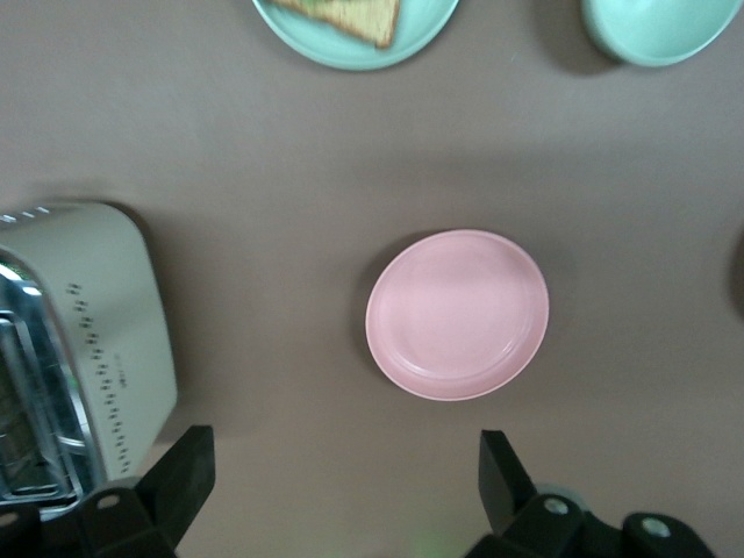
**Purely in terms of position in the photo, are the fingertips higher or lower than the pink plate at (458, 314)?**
lower

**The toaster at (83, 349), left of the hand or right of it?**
left

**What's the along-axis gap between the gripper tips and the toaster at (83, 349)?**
0.159 meters

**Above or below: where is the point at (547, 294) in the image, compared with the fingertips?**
above

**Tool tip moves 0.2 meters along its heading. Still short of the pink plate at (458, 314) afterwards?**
yes

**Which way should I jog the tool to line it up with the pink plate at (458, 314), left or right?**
right

